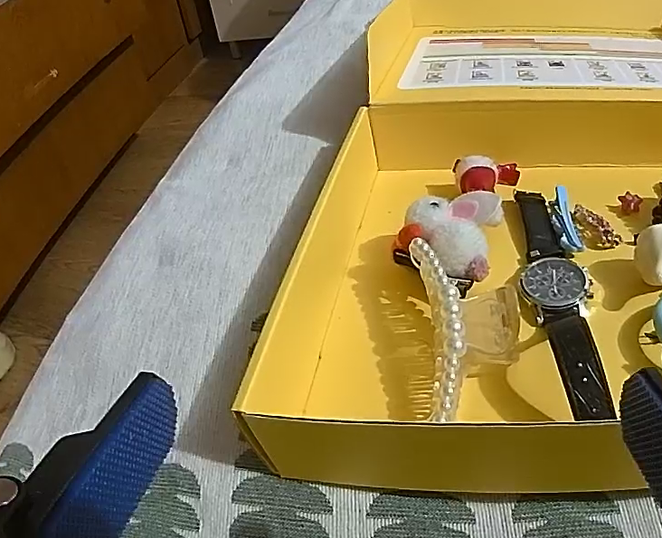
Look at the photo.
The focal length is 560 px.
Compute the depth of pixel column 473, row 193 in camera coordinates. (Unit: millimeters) 305 mm
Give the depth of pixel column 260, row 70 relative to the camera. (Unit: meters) 0.599 m
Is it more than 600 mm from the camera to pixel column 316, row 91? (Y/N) N
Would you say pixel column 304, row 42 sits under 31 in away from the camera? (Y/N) Y
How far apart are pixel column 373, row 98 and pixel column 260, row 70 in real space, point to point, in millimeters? 261 mm
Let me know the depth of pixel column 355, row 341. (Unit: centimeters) 29.6 cm
